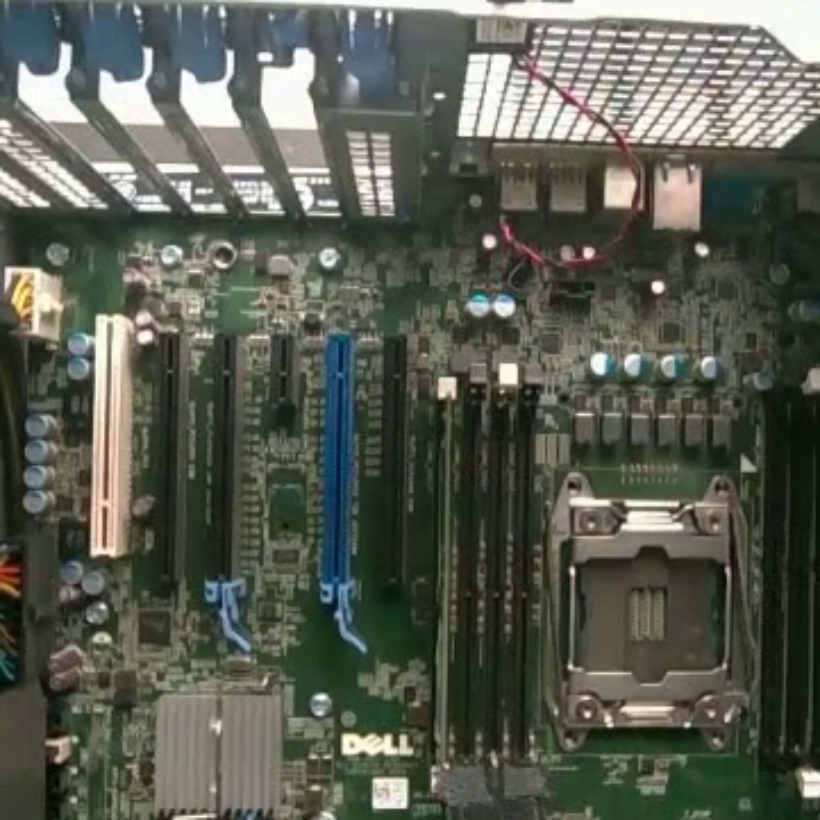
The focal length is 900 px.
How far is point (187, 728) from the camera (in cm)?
32.4
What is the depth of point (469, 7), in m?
0.188
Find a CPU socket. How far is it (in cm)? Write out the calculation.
Location: (639, 655)
Edge pixels: (646, 500), (646, 728)
Apparent size = 728 - 500 = 228 px
Physical size ≈ 8.5 cm
Distance = focal length · physical size / apparent size = 900 · 8.5 / 228 = 33.6 cm
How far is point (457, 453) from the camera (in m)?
0.335
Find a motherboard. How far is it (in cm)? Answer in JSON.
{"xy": [421, 512], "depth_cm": 33.7}
